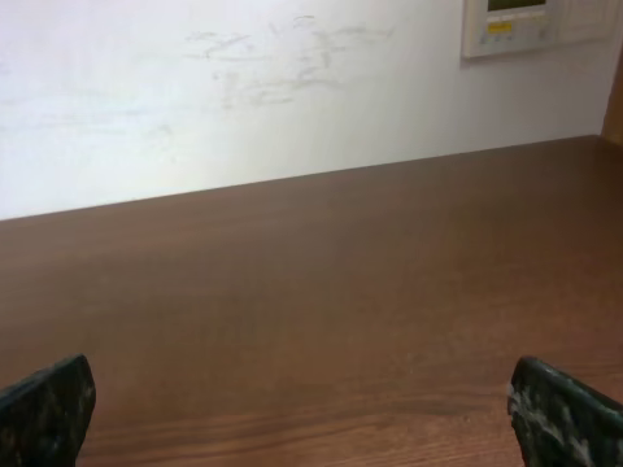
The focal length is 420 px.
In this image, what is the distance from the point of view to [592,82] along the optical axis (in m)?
0.62

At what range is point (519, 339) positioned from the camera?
0.32 meters

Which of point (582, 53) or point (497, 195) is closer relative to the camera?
point (497, 195)

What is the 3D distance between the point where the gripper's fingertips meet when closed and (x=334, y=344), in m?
0.24

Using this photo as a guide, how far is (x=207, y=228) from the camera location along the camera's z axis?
1.687 ft

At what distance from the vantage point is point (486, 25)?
550mm

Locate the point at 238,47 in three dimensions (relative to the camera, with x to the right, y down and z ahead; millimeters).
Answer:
(-93, -236, 529)

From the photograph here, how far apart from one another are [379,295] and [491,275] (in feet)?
0.34

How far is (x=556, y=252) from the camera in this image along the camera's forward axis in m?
0.41

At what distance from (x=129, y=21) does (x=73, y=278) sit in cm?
31.0

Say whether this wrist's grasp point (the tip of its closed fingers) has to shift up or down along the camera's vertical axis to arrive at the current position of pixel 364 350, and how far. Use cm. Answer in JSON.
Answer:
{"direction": "down", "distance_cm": 5.5}

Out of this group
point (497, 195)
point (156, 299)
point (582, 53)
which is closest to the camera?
point (156, 299)

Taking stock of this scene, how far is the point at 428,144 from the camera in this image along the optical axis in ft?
2.07

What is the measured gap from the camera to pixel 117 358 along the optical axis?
339 mm

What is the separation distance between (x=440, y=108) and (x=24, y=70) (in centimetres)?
54.9

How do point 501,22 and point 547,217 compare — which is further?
point 501,22

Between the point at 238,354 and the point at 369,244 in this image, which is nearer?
the point at 238,354

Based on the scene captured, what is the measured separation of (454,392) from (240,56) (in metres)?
0.46

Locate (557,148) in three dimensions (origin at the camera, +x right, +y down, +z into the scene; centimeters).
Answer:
(36.5, -12.6, 63.1)

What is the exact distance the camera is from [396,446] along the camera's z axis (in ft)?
0.84

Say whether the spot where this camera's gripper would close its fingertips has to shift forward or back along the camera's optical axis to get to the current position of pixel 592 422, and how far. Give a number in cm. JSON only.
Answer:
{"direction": "back", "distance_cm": 2.5}

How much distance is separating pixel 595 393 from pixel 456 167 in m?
0.56

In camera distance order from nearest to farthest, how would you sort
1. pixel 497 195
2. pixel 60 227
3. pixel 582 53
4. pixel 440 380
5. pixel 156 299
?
1. pixel 440 380
2. pixel 156 299
3. pixel 497 195
4. pixel 60 227
5. pixel 582 53

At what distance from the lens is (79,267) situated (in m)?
0.46

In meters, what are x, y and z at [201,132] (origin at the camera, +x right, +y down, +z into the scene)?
(-0.150, -0.138, 0.573)

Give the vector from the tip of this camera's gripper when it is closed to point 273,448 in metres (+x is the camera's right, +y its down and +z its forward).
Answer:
(-0.021, 0.100, 0.167)

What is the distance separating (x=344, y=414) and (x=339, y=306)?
0.11m
